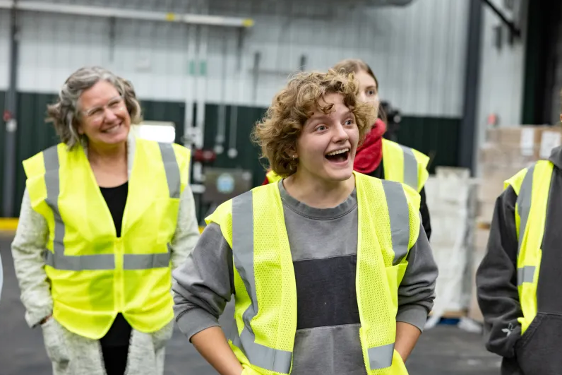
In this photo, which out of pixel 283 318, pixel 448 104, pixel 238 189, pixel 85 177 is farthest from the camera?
pixel 448 104

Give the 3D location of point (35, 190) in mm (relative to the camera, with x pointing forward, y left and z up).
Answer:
(2569, 826, -10)

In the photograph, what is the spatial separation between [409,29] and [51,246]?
1029 cm

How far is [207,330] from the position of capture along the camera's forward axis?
1.68m

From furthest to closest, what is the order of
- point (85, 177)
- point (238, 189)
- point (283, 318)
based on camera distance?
point (238, 189)
point (85, 177)
point (283, 318)

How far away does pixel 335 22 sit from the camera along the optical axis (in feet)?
39.2

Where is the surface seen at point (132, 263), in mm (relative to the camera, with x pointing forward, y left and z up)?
(2605, 510, -262)

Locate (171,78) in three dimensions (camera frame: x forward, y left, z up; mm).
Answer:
(11503, 1656, 1641)

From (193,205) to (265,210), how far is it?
1.12 m

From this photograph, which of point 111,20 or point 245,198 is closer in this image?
point 245,198

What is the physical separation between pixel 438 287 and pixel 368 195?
4961 mm

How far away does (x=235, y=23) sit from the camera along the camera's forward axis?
37.6 feet

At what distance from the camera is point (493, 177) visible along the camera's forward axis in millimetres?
6102

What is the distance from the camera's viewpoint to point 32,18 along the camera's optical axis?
1120 cm

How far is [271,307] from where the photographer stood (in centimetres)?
163

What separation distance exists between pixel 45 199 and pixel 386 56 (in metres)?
10.1

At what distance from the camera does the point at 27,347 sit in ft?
17.7

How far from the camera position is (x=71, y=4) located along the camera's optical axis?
37.1 ft

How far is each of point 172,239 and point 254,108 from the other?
9.00 m

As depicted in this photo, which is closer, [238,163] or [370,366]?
[370,366]

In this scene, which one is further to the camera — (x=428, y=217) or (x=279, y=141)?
(x=428, y=217)

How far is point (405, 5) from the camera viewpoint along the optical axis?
37.4 feet

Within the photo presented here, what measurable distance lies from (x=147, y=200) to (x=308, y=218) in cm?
107
